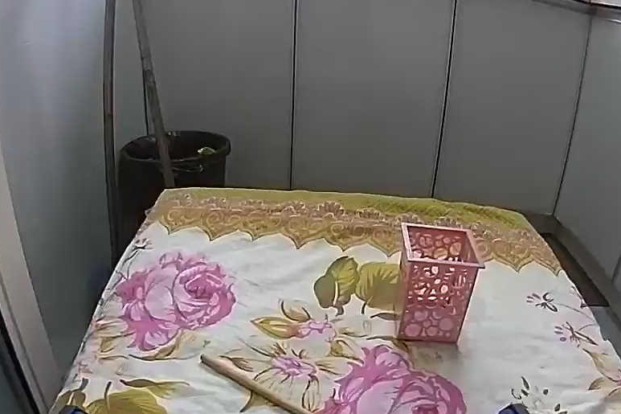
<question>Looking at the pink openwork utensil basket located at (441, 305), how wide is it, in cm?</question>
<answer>7.0 cm</answer>
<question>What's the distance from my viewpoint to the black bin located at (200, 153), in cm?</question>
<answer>106.4 cm</answer>
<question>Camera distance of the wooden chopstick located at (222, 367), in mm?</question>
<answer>439 mm</answer>
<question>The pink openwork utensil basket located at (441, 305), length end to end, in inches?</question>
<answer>4.7 in</answer>
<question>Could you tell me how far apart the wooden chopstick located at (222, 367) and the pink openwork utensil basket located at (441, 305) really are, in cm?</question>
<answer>21.6 cm</answer>
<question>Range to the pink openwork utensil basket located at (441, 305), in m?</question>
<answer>0.468 m</answer>
